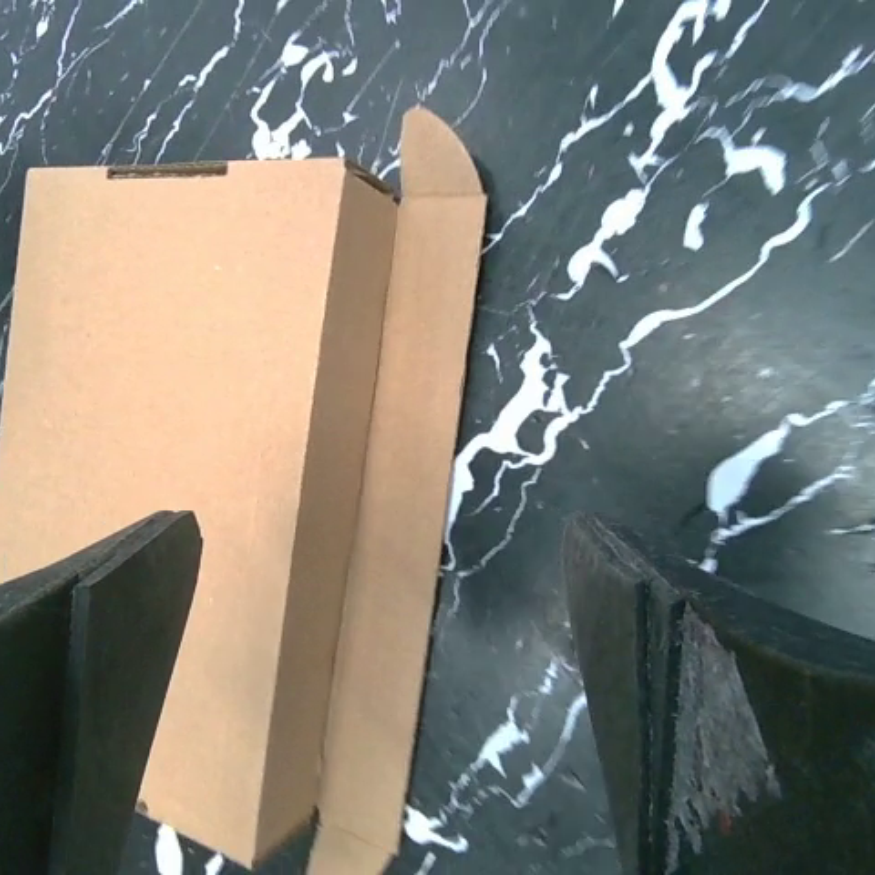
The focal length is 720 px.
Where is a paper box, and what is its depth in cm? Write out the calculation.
Location: (177, 456)
Edge pixels: (186, 834), (260, 160)
Span in the image = √((260 − 186)² + (834 − 160)²) = 678 px
Actual span ≈ 20.0 cm
Distance = focal length × actual span ÷ span in the image = 720 × 20.0 ÷ 678 = 21.2 cm
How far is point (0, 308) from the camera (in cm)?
30.1
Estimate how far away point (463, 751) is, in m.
0.210
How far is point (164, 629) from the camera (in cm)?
12.6
